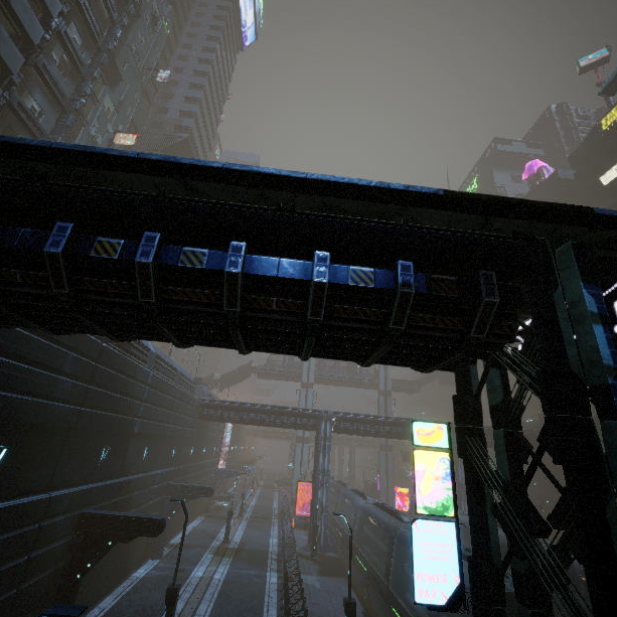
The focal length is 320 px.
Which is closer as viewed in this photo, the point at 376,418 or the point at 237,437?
the point at 376,418

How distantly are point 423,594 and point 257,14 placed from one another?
3444 inches

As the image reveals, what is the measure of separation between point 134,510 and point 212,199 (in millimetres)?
21919

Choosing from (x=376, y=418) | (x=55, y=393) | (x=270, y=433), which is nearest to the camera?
(x=55, y=393)

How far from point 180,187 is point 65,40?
99.9 ft

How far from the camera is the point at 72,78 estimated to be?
90.3 feet

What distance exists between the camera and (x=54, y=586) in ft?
41.9

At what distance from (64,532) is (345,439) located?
72553mm

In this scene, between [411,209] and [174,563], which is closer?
[411,209]

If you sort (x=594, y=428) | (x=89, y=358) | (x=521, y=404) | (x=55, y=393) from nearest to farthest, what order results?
(x=594, y=428)
(x=521, y=404)
(x=55, y=393)
(x=89, y=358)

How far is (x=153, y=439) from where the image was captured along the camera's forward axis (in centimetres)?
2186

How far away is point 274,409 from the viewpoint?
32.5 meters

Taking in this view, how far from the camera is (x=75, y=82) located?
2779 centimetres

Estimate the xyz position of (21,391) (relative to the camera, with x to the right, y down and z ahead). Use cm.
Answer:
(-922, 265, 1019)

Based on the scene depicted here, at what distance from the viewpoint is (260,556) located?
26159 mm

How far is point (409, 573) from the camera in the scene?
14950mm

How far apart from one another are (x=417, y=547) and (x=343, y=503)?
29.8 meters

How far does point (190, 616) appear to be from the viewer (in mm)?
16211

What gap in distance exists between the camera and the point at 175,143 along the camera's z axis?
42347mm

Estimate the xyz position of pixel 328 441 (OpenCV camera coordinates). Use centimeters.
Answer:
(197, 1320, 3197)

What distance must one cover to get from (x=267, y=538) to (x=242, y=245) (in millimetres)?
35195

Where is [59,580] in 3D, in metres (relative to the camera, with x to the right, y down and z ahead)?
(-10.21, 11.15, 13.01)

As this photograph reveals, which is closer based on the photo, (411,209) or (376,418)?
(411,209)
